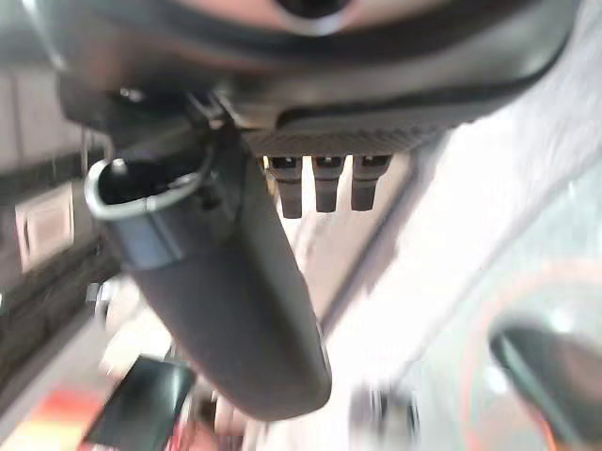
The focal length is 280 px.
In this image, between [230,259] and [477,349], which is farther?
[477,349]

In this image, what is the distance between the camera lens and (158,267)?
4.7 cm

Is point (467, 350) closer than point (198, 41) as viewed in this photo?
No

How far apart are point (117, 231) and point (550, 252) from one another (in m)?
0.263

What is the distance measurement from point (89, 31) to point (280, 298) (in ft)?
0.176

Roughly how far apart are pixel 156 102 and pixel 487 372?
0.289 meters

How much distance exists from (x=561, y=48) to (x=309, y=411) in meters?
0.102

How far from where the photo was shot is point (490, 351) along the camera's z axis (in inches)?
9.12

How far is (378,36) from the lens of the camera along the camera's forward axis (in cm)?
4.0

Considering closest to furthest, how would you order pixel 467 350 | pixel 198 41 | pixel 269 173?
1. pixel 198 41
2. pixel 269 173
3. pixel 467 350

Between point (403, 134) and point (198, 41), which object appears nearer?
point (198, 41)

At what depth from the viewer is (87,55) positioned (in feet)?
0.139

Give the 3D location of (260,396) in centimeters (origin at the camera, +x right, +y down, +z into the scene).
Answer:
(-0.9, 4.2, 7.2)

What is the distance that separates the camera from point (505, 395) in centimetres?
20.8

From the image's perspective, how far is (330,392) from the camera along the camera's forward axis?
3.69 inches

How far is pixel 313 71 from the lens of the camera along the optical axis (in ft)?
0.144

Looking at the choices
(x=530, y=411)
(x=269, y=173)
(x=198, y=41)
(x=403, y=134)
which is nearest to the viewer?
(x=198, y=41)

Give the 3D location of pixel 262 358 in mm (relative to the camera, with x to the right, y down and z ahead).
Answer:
(-8, 29, 65)

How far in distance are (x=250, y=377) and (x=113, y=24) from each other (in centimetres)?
7.0

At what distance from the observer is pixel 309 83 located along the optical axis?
0.148ft

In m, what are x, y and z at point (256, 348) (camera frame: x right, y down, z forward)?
(-0.009, 0.025, 0.062)

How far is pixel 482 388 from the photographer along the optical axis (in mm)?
230

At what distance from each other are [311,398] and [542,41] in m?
0.093
